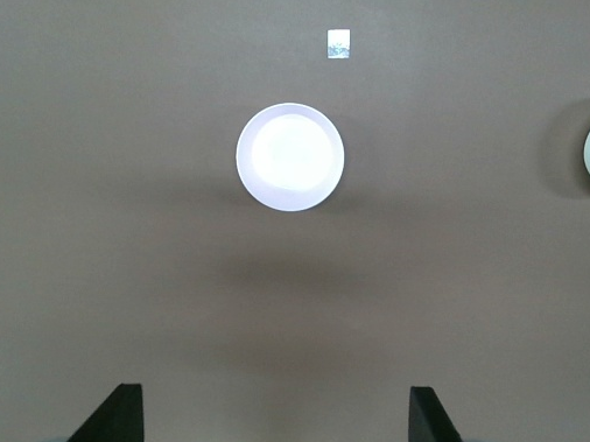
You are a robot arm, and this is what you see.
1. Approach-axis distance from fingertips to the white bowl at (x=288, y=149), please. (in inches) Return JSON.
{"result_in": 14.9}
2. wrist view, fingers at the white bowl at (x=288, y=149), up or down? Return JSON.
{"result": "up"}
